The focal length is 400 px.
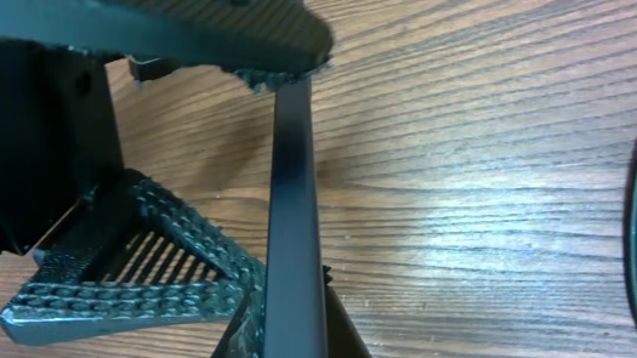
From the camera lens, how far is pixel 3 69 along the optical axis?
0.101 meters

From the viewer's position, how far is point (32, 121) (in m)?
0.115

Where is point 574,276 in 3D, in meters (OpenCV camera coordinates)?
(0.117, 0.044, 0.185)

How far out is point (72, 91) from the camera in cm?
12.1

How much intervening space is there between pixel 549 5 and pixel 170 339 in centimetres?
29.9

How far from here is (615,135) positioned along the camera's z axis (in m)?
0.197

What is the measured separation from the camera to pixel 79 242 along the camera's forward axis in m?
0.134

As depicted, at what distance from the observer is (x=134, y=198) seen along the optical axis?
151mm

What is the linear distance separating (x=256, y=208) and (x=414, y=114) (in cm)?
11.2

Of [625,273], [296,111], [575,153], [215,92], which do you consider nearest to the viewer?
[296,111]

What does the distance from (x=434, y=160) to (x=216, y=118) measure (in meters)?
0.155

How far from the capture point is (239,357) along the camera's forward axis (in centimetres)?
6.1

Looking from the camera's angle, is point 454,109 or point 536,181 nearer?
point 536,181

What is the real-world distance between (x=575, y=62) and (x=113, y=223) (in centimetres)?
23.9

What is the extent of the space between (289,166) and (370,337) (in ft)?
0.473

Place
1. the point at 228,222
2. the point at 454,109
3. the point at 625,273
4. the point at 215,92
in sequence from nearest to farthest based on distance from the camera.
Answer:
the point at 625,273
the point at 454,109
the point at 228,222
the point at 215,92

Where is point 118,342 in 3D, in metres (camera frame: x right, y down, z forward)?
(-0.128, 0.105, 0.250)

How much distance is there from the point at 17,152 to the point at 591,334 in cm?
23.1

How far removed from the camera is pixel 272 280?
0.072 m

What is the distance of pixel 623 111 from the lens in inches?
7.84

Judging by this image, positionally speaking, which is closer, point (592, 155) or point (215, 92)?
point (592, 155)

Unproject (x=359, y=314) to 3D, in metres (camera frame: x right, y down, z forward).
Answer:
(0.021, 0.071, 0.209)

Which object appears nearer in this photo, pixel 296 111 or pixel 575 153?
pixel 296 111
